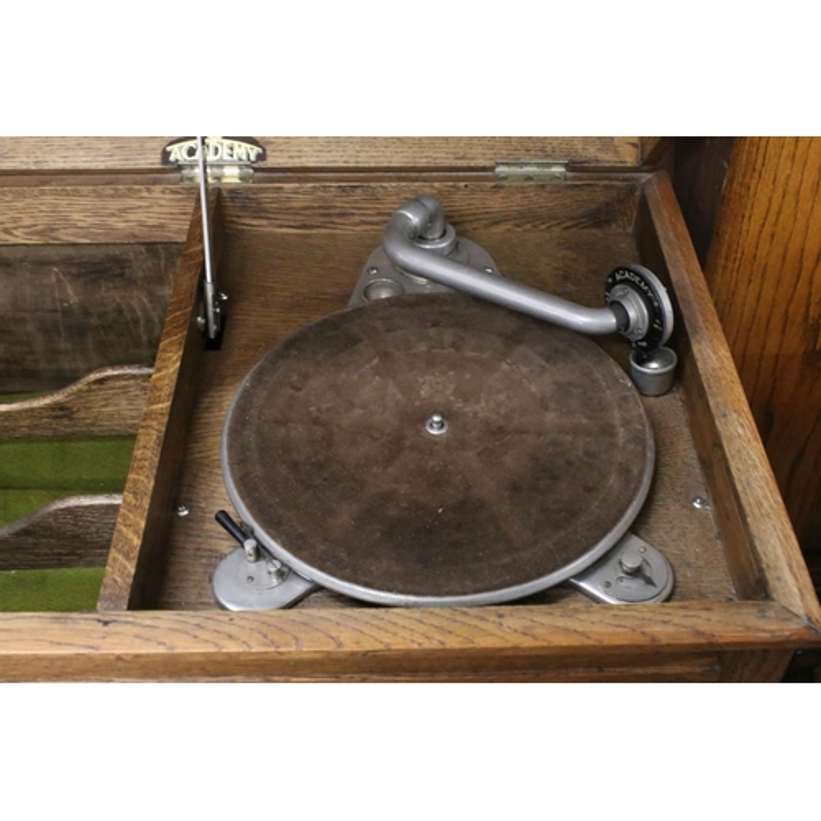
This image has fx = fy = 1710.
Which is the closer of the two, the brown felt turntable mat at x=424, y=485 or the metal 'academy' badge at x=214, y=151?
The brown felt turntable mat.
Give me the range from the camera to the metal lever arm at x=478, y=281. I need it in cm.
127.1 cm.
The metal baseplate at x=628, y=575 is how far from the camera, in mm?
1130 mm.
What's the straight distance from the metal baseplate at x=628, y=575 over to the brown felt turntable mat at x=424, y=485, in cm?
15.0 cm.
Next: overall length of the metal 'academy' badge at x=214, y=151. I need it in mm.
82 mm.
